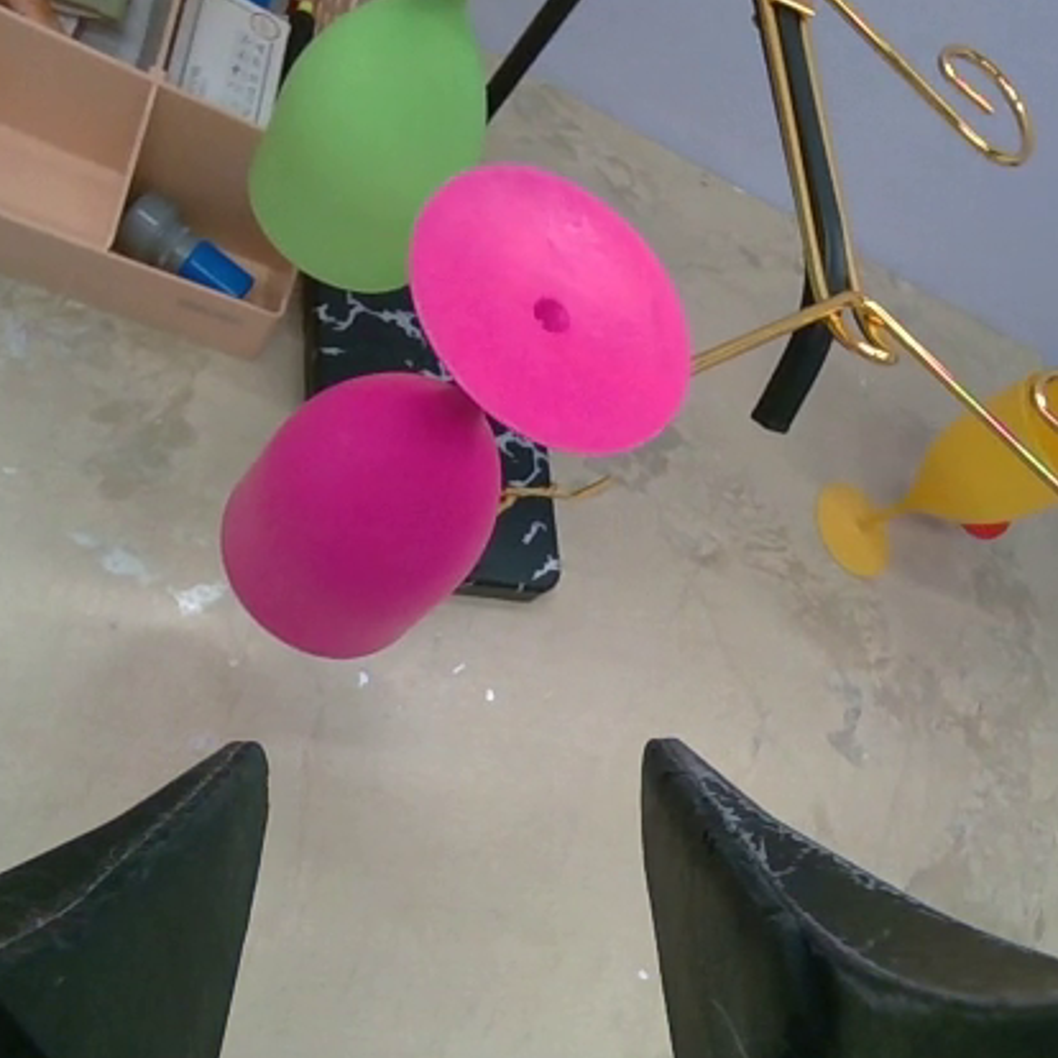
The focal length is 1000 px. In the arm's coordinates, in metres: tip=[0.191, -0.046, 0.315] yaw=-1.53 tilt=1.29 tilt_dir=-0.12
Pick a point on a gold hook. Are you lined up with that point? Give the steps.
Gold hook: pixel (872, 37)
Going straight down, the gripper lands at: (91, 924)
Error right in the image ~ 0.169 m
Error up in the image ~ 0.287 m
Image right, in the arm's axes = (cos(yaw), sin(yaw)) = (cos(-1.53), sin(-1.53)) = (0.041, -0.999)
Image up, in the arm's axes = (-sin(yaw), cos(yaw)) = (0.999, 0.041)
Move = error right * image right + error up * image up = 0.169 * (0.041, -0.999) + 0.287 * (0.999, 0.041) = (0.294, -0.157) m
Target = tip + move = (0.191, -0.046) + (0.294, -0.157) = (0.485, -0.203) m
Distance to move = sqrt(0.294**2 + (-0.157)**2) = 0.333 m
Lined up (within 0.02 m)? 0.333 >= 0.02, so no
